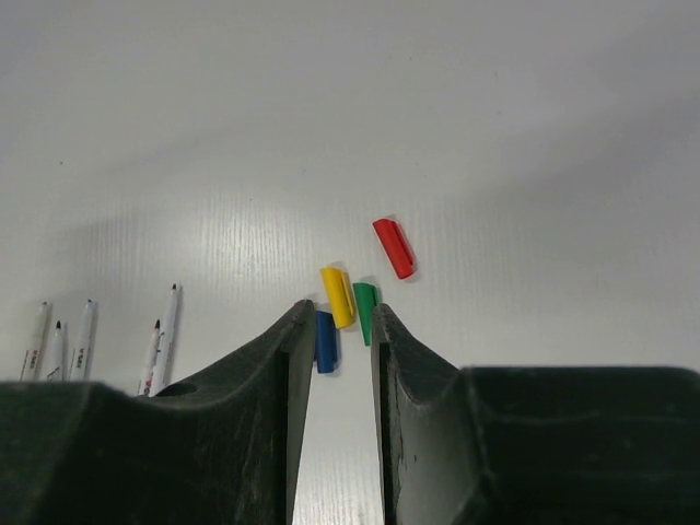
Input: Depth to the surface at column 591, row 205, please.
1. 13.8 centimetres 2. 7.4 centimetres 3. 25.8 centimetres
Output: 3. 25.8 centimetres
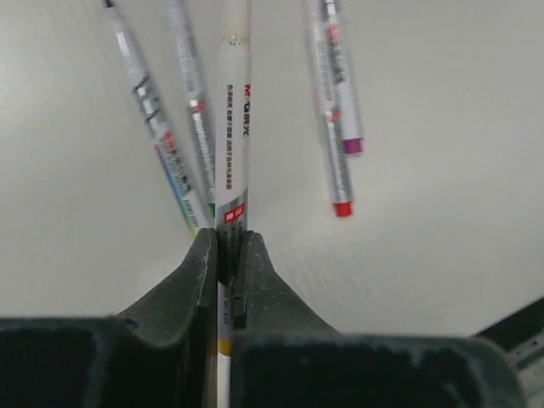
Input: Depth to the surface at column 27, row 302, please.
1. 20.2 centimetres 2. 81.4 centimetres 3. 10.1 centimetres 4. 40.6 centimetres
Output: 1. 20.2 centimetres
